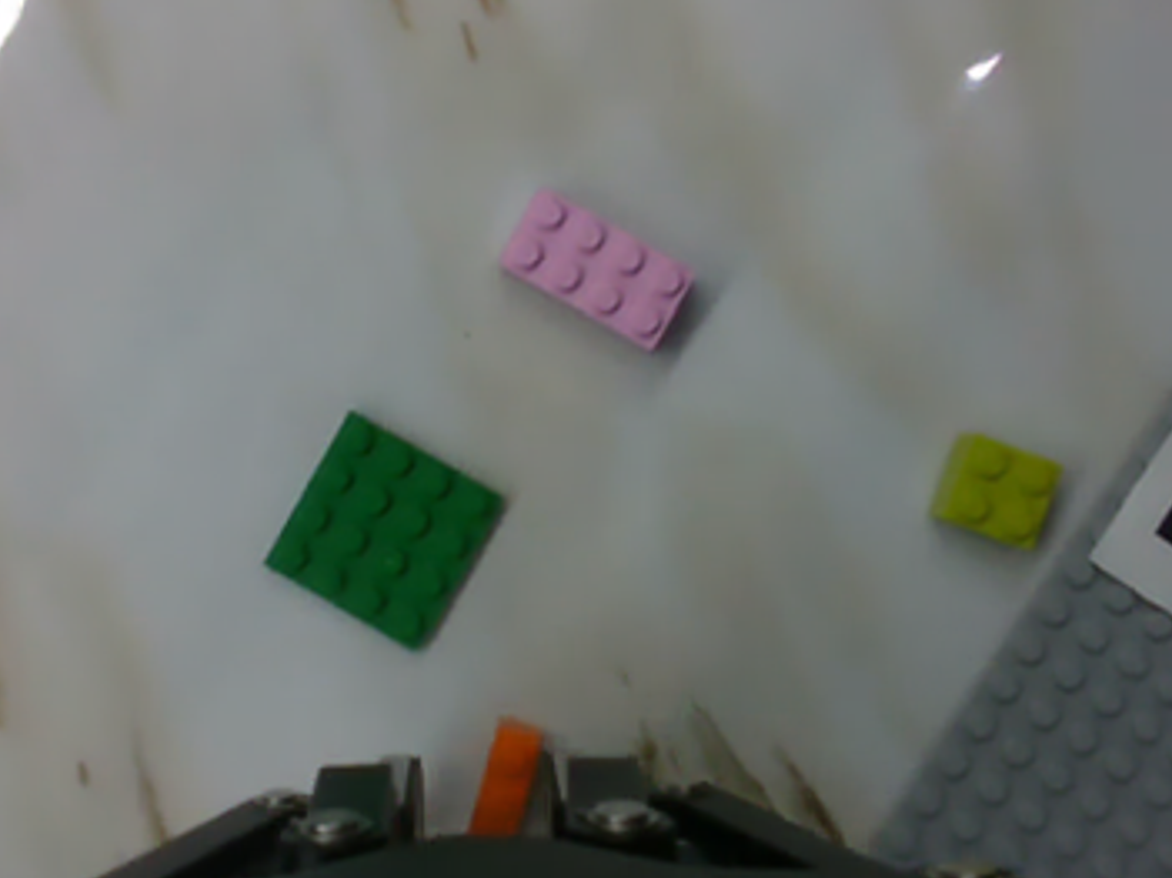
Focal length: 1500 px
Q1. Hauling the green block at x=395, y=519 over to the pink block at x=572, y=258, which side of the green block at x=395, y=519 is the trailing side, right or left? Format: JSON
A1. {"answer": "left"}

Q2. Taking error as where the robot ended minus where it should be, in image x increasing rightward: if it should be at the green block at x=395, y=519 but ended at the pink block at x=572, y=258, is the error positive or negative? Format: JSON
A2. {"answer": "positive"}

